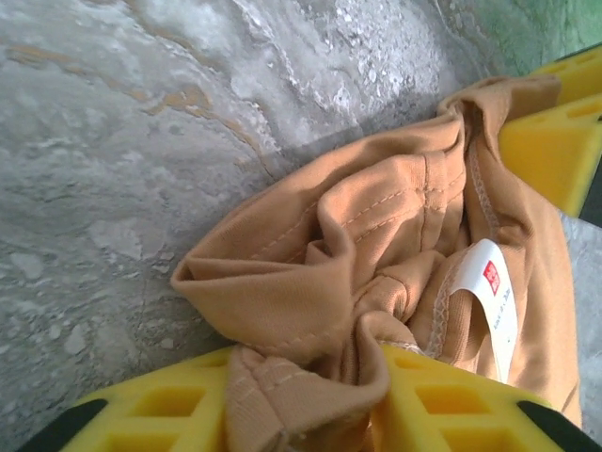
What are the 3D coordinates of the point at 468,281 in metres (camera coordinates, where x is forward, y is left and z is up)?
(0.097, -0.043, -0.014)

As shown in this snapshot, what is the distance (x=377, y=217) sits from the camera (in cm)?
10.4

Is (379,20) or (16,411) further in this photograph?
(379,20)

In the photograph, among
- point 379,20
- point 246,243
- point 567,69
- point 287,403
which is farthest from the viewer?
point 567,69

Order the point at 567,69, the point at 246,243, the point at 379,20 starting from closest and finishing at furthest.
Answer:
the point at 246,243 < the point at 379,20 < the point at 567,69

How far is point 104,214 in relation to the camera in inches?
2.88

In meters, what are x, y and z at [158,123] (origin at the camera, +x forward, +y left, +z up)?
(0.079, 0.032, 0.022)

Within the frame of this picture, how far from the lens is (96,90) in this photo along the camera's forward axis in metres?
0.071

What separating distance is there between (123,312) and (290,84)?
0.230 ft

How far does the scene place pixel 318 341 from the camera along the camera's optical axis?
7.9cm

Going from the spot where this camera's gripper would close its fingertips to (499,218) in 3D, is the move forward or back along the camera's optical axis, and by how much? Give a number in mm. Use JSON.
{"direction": "forward", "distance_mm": 40}

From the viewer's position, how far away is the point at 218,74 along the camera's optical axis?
0.286 ft

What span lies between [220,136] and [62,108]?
0.032m

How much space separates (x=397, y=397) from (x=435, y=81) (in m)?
0.123

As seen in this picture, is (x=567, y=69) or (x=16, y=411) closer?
(x=16, y=411)

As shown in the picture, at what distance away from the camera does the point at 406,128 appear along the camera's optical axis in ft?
0.391

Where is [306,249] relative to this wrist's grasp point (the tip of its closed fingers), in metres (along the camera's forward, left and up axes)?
(0.001, 0.001, 0.029)

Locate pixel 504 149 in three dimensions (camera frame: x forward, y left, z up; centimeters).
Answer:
(13.9, -7.6, 2.9)

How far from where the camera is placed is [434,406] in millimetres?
70

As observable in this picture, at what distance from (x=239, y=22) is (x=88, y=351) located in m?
0.081

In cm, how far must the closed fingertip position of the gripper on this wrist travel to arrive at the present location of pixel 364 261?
3.0

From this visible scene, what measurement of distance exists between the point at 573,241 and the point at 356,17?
25.0 centimetres

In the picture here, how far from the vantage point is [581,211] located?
12.7cm

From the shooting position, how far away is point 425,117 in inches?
5.59

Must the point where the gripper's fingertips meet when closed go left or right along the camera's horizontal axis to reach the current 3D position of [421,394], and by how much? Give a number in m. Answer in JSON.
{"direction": "right", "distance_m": 0.020}

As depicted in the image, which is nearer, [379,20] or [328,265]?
[328,265]
